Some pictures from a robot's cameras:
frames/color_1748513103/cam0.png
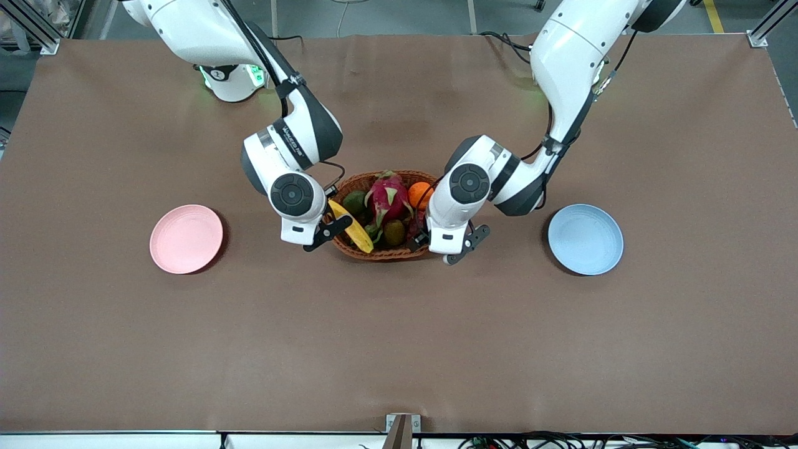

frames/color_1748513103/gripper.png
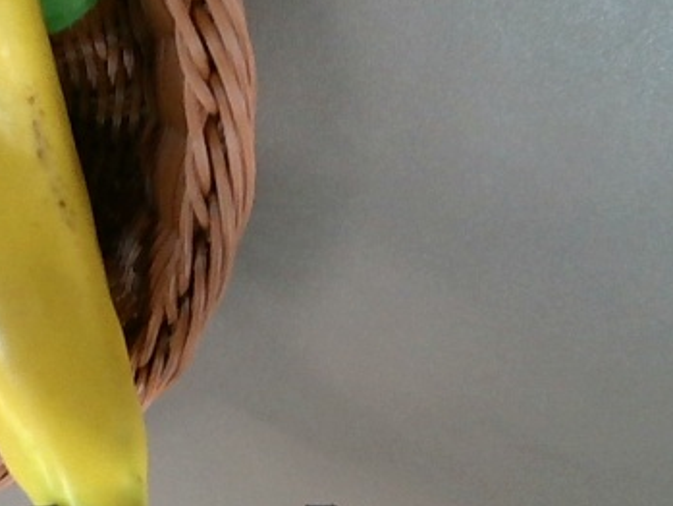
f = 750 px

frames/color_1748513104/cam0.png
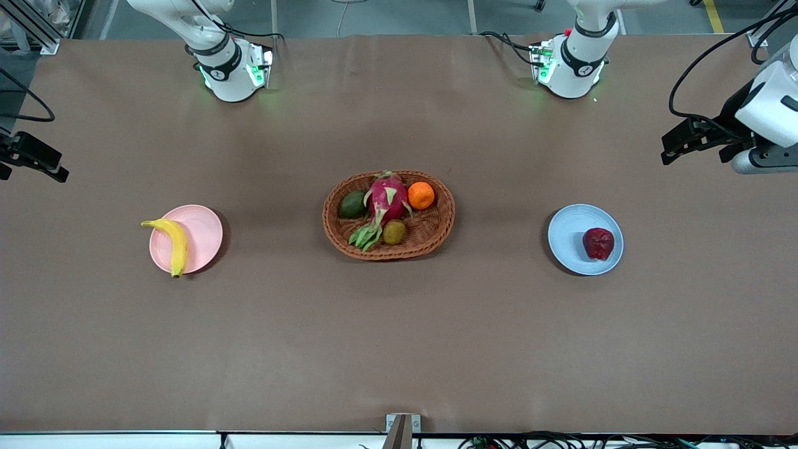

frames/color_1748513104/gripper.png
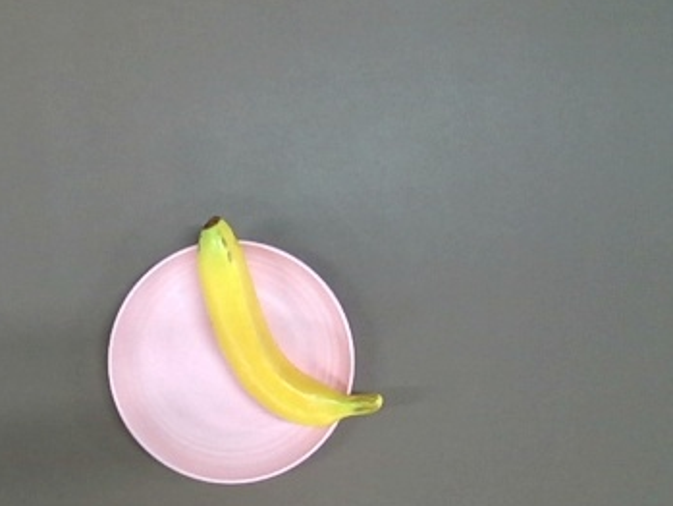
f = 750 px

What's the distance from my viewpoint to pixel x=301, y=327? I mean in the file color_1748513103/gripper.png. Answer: 0.260 m.
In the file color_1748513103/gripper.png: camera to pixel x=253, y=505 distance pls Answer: 0.297 m.
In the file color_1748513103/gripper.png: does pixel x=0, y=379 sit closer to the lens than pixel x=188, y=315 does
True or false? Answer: True.
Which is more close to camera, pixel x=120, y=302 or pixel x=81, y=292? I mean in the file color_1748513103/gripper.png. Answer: Pixel x=81, y=292.
